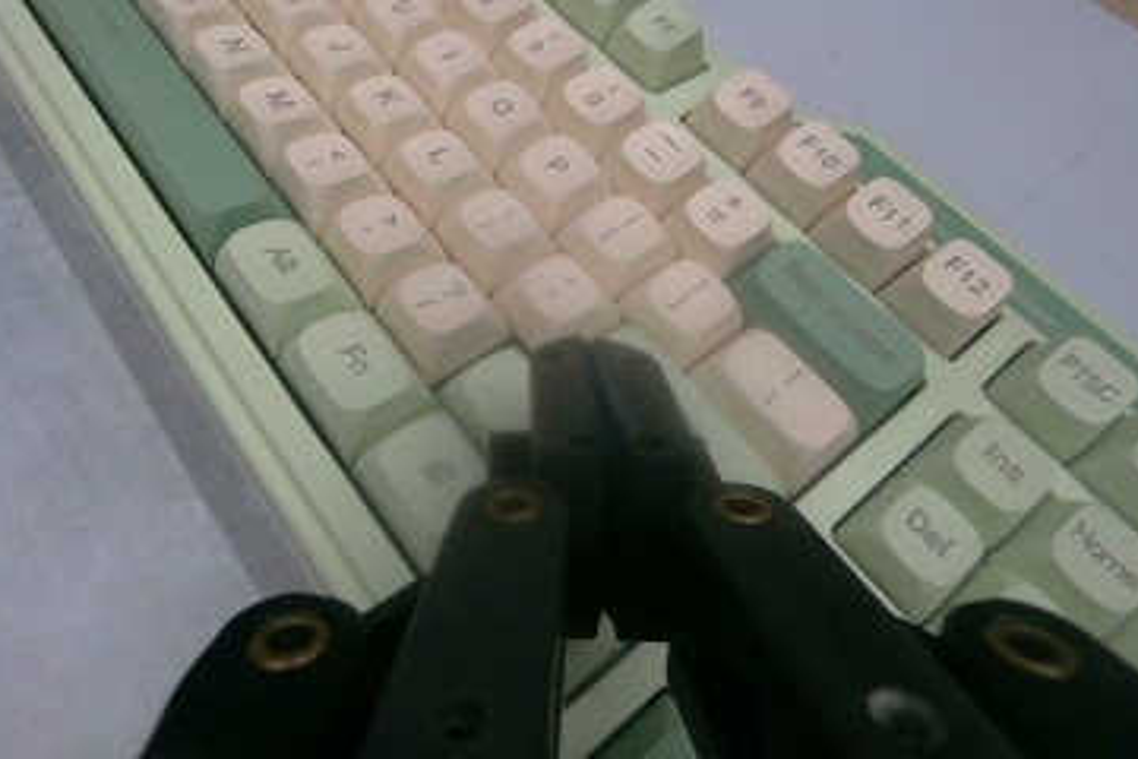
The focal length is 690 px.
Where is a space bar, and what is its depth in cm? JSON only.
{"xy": [207, 181], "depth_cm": 12.4}
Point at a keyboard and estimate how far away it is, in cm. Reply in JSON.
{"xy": [403, 188], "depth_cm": 13.3}
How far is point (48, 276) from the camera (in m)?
0.14
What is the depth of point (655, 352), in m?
0.12
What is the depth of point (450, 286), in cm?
11.9
